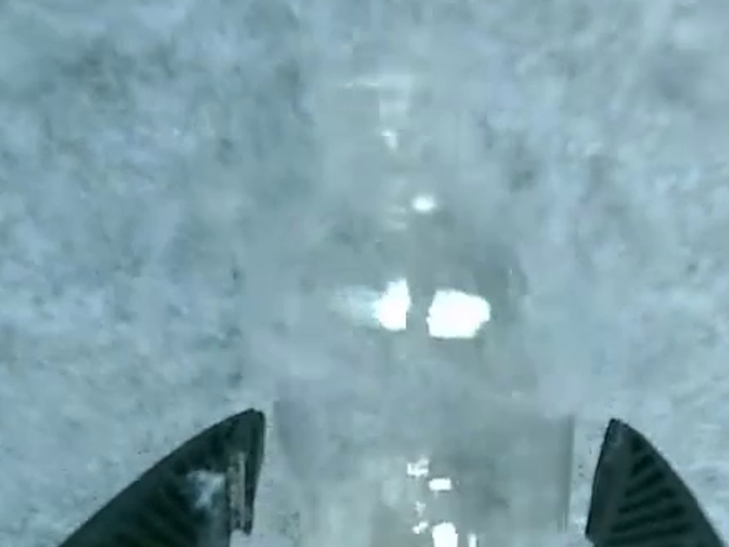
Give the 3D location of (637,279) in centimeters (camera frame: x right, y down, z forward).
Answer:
(4.2, 0.1, 11.6)

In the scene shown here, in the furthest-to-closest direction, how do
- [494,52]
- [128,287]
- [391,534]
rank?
[391,534], [128,287], [494,52]

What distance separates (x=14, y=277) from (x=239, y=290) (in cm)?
4.0

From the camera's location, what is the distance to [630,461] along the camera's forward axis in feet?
0.353

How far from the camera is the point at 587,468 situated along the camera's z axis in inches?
5.34

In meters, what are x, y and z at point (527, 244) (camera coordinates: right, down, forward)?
(0.025, -0.004, 0.115)

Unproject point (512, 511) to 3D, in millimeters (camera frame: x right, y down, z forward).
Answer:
(28, 46, 143)

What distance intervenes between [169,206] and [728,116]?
82 millimetres

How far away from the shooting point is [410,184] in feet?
0.366

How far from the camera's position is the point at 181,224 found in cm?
11.9

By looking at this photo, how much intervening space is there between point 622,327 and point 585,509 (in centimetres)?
4.1

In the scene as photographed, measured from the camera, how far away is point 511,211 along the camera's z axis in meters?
0.112

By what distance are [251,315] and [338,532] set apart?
2.14 inches

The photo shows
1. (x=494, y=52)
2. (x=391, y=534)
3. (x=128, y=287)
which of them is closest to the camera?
(x=494, y=52)

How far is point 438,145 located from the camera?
10.8cm

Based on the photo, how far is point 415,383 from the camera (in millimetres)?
130

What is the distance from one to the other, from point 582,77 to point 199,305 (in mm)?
70

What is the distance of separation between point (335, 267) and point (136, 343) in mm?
41

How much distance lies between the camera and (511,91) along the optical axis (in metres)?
0.103

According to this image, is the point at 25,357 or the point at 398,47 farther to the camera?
the point at 25,357

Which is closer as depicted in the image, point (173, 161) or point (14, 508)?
point (173, 161)

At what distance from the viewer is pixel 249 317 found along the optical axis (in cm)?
12.7

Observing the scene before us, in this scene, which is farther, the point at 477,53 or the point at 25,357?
the point at 25,357
